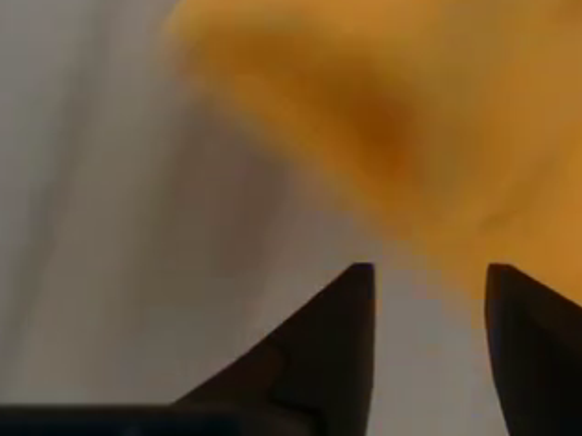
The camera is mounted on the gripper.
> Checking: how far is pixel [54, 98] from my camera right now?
Approx. 0.132m
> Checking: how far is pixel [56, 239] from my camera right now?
Approx. 0.137m
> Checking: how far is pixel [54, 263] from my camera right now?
Approx. 0.137m
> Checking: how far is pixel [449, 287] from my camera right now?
Approx. 0.160m
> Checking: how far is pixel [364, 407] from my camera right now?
Approx. 0.085m
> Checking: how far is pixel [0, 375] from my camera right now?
Approx. 0.139m
